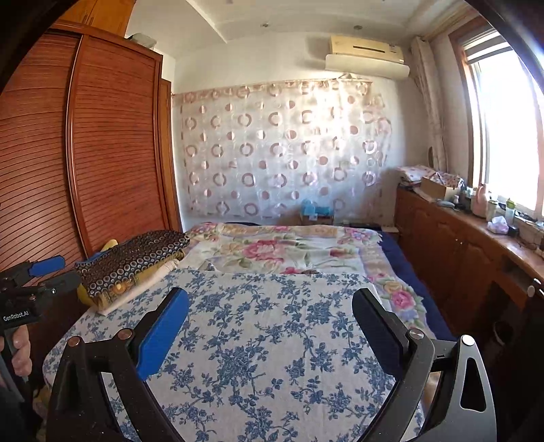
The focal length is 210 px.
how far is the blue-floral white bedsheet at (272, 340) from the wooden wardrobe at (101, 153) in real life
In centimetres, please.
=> 107.1
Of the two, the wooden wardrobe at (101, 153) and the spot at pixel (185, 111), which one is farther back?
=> spot at pixel (185, 111)
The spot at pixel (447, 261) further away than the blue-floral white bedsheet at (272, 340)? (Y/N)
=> Y.
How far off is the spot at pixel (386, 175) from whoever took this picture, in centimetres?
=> 190.7
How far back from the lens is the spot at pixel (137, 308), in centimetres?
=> 36.5
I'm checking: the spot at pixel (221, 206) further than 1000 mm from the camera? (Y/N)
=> Y.
